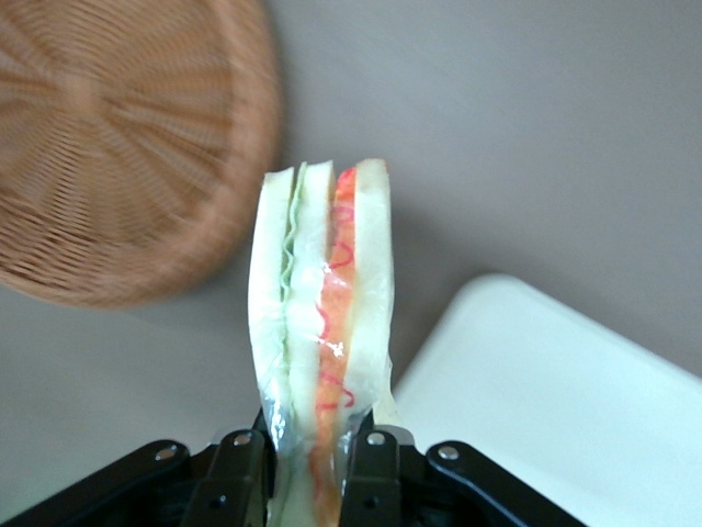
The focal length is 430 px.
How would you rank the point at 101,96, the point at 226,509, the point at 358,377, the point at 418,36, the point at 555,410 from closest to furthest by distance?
the point at 226,509, the point at 358,377, the point at 418,36, the point at 101,96, the point at 555,410

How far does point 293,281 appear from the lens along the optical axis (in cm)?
12.9

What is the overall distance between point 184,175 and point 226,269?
79mm

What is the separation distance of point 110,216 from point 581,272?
0.363m

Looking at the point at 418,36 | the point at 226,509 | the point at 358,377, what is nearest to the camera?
the point at 226,509

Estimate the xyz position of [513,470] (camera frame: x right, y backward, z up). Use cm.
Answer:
(14.1, -37.2, -17.7)

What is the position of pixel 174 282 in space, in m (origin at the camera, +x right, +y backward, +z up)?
(-0.125, -0.296, -0.009)

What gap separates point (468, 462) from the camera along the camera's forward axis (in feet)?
0.343

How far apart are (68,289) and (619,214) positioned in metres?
0.404

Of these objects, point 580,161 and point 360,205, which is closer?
point 360,205

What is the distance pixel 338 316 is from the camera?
0.125 metres

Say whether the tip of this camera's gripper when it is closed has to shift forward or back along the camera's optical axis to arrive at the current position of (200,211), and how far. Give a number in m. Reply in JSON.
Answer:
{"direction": "forward", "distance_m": 0.146}

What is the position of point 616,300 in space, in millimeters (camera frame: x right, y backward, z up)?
(199, -320, -23)

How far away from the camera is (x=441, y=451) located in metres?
0.109

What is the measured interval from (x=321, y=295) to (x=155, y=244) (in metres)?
0.245

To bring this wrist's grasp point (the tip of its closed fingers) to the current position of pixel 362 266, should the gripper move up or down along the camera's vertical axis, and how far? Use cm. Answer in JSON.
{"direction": "up", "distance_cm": 5.3}

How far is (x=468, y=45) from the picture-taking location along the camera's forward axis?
27.9cm

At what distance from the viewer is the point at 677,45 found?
26.8 cm

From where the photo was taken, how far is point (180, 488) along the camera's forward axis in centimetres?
10.5

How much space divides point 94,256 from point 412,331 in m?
0.257

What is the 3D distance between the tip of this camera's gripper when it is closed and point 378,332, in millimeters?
55

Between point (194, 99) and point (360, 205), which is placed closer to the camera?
point (360, 205)

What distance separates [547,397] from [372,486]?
1.001 feet

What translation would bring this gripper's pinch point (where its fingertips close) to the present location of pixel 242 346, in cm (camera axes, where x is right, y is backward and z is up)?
(-8.3, -20.1, -1.4)

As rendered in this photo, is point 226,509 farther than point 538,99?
No

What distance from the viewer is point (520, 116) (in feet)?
0.948

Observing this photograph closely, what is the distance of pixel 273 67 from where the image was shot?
0.294 meters
